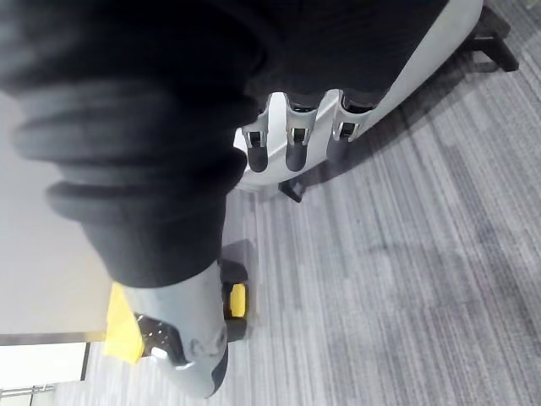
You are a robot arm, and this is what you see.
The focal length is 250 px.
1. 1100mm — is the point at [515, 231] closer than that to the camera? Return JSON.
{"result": true}
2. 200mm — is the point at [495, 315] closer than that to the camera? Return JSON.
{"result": false}
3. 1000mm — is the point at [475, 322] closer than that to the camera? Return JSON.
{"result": true}
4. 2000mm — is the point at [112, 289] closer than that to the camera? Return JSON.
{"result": true}
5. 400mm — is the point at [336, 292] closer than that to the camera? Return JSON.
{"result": false}
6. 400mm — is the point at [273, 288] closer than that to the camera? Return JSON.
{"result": false}
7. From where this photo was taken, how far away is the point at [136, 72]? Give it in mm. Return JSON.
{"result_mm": 36}
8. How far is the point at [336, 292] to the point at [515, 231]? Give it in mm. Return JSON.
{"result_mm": 420}
